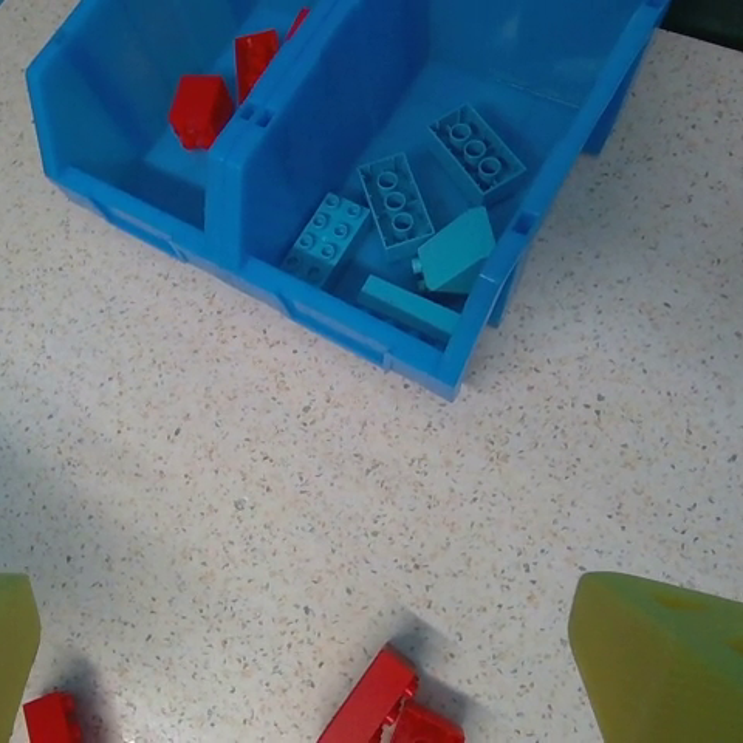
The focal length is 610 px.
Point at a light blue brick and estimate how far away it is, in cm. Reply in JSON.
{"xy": [327, 243], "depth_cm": 38.4}
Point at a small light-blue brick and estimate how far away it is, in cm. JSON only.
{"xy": [485, 169], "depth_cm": 38.4}
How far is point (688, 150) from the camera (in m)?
0.378
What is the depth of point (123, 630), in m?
0.363
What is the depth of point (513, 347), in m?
0.365
